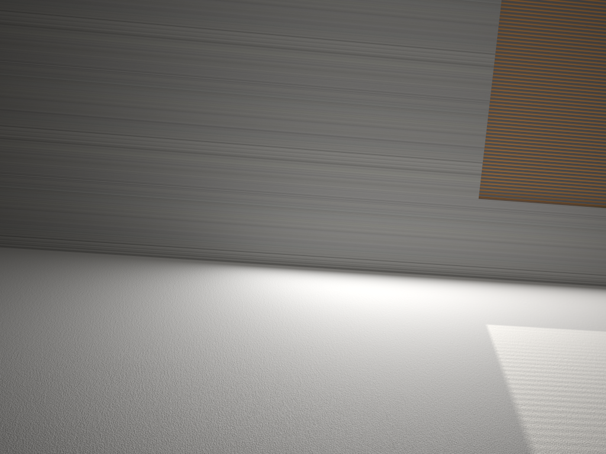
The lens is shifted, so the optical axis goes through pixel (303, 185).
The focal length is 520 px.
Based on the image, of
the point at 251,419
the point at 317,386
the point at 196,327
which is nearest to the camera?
the point at 251,419

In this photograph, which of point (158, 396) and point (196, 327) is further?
point (196, 327)

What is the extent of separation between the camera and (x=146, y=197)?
417cm

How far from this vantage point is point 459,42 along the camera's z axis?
4.14 metres

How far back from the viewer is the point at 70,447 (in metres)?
1.76

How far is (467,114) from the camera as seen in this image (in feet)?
13.8

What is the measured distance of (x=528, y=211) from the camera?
4324 millimetres

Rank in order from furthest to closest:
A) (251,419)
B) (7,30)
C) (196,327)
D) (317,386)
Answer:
(7,30)
(196,327)
(317,386)
(251,419)

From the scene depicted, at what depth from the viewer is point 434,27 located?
4120 mm

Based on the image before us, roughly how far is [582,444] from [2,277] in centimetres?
339

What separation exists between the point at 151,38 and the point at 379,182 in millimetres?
2117

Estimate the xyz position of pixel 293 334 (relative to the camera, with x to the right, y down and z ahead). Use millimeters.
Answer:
(-50, 821, 2877)

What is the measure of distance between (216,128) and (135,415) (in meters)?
2.53

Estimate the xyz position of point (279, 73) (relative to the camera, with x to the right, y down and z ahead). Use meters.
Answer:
(-0.18, -0.88, 4.11)

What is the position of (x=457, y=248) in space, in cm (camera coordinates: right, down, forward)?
(128, 53, 433)

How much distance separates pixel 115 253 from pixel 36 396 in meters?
2.21

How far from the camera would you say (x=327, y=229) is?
426cm

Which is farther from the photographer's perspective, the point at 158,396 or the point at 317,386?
the point at 317,386

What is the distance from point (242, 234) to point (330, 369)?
6.30 feet

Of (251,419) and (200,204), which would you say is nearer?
(251,419)

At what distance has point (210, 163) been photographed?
4159 mm

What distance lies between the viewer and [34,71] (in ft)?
13.2

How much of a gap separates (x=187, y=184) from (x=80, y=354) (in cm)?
190
